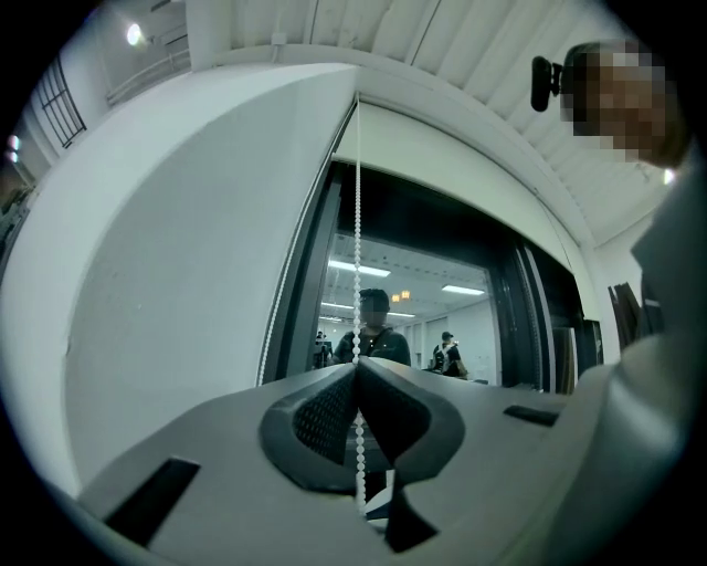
Can you tell me whether the spot at pixel (x=347, y=399) or the spot at pixel (x=331, y=200) is closer to the camera? The spot at pixel (x=347, y=399), by the look of it.
Can you tell me whether the spot at pixel (x=302, y=239) or the spot at pixel (x=334, y=391) is closer to the camera? The spot at pixel (x=334, y=391), by the look of it.
Can you tell me whether the spot at pixel (x=310, y=402) or the spot at pixel (x=303, y=334) is closer to the camera? The spot at pixel (x=310, y=402), by the look of it.
Where along the depth axis is the spot at pixel (x=323, y=270), counting from the camera? 32.7 cm or so.
How far from the spot at pixel (x=302, y=239) is the spot at pixel (x=310, y=402)? I'd say 28.5 cm.
Checking: how far is the spot at pixel (x=323, y=270) from the spot at pixel (x=347, y=399)? Estimated: 26.3 cm.
